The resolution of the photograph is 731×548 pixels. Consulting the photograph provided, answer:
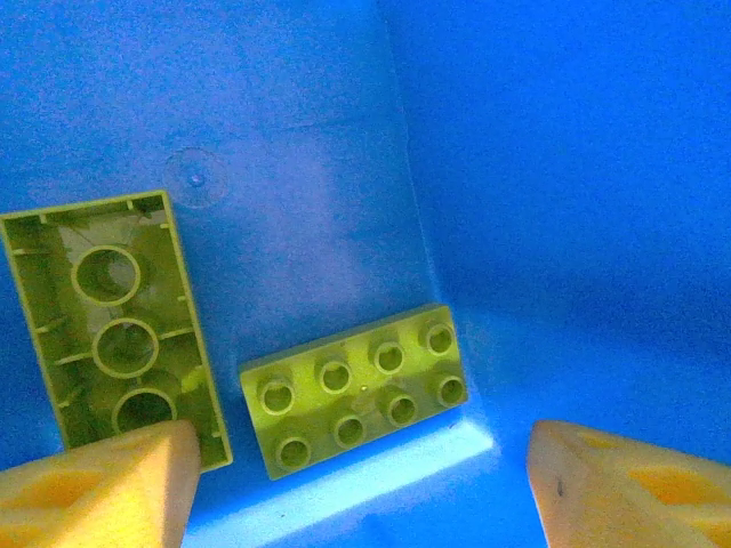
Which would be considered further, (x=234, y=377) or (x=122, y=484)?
(x=234, y=377)

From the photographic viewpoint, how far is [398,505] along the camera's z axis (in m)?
0.14

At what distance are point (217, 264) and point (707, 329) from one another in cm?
10.7

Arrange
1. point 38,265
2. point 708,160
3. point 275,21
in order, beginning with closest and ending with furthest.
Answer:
point 708,160
point 38,265
point 275,21

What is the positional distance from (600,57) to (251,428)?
11.9 centimetres

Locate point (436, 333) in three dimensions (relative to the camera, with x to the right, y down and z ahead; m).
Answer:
(0.023, 0.017, 0.134)

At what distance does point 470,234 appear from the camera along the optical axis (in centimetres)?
12.3

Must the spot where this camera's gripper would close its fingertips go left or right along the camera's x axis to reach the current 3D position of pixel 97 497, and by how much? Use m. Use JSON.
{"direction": "left", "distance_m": 0.037}

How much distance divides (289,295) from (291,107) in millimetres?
52

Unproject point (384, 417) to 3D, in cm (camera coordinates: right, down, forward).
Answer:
(0.7, 4.1, 12.9)

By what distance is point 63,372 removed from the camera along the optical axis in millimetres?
99

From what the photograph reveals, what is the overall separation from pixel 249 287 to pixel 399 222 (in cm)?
4.9

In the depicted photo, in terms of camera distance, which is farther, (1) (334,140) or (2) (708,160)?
(1) (334,140)

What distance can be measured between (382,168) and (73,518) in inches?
4.30

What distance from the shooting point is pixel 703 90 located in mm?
63

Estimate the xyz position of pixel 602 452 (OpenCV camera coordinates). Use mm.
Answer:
(40, 29, 73)

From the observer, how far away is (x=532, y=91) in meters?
0.09

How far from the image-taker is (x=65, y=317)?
0.339ft

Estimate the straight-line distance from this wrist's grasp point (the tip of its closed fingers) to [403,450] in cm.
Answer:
5.6

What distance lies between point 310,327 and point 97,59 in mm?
87

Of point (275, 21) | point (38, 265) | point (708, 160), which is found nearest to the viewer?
point (708, 160)

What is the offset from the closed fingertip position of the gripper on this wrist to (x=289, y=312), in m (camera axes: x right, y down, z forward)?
(-0.021, -0.025, 0.035)

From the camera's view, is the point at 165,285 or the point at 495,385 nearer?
the point at 165,285

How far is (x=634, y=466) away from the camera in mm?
69

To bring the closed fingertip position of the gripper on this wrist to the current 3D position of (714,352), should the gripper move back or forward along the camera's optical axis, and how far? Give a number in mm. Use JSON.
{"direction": "back", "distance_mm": 22}

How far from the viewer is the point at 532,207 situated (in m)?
0.10

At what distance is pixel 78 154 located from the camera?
0.357 ft
